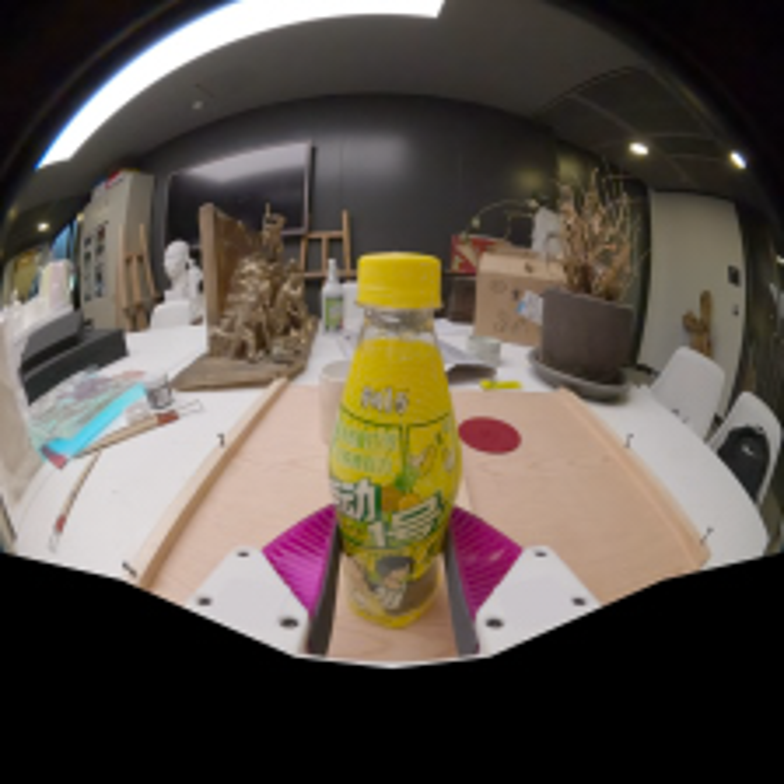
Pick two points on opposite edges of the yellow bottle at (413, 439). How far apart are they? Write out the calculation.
True span: about 4.7 cm
Opposite edges: (334, 439), (456, 439)
Span in pixels = 456 - 334 = 122 px
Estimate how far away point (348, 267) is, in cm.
237.4
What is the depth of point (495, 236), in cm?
235.7
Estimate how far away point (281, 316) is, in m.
0.698
